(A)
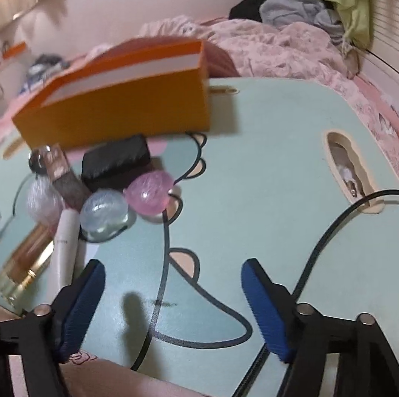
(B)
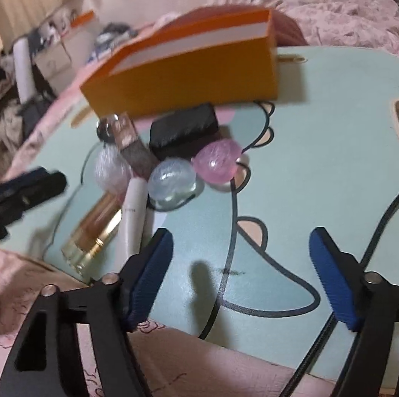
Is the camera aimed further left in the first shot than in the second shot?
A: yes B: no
B

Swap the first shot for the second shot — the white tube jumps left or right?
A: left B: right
B

